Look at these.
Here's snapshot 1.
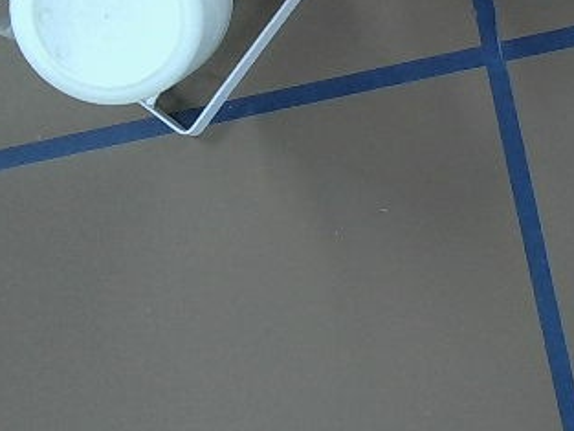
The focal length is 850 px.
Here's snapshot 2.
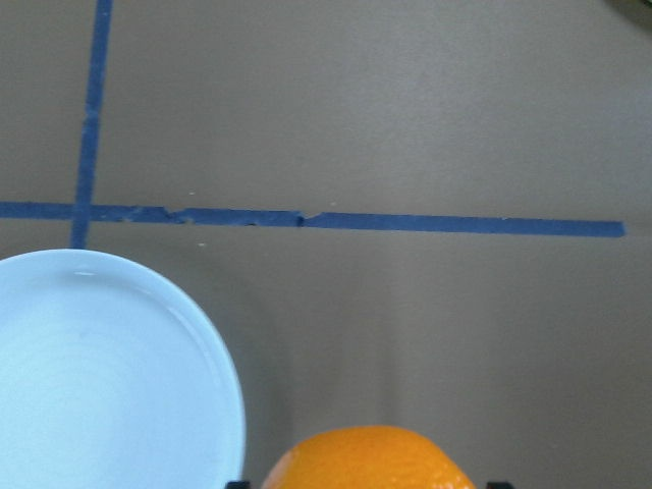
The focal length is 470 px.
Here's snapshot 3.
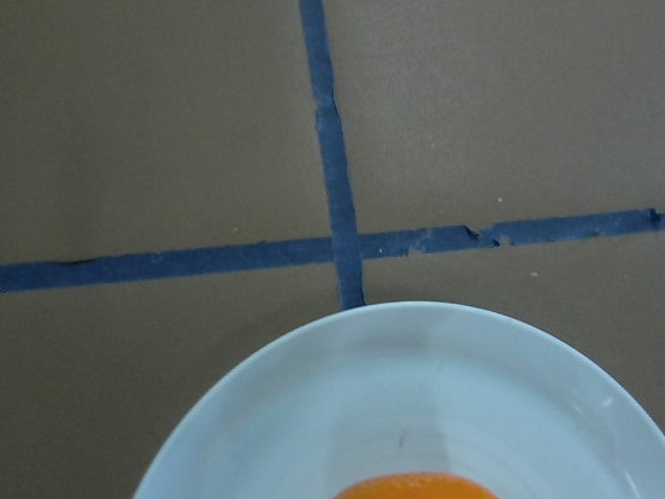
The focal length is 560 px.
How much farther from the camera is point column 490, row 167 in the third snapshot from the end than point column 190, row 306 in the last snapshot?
0.203 m

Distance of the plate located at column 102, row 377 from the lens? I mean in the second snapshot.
0.257 m

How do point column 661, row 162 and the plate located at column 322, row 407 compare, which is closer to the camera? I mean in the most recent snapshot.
the plate located at column 322, row 407

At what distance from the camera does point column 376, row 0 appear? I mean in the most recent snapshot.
0.236 m

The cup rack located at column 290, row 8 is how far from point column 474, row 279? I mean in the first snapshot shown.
0.159 m

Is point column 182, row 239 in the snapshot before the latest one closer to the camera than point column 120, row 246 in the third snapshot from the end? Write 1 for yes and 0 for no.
1

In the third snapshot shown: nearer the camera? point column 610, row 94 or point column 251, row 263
point column 251, row 263

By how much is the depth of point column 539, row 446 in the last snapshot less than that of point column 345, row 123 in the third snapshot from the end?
0.222 m

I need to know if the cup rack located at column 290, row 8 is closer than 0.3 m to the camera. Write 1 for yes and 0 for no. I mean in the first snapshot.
0

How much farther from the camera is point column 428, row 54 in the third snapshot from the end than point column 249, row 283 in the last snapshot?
0.203 m

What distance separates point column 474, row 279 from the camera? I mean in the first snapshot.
0.402 m

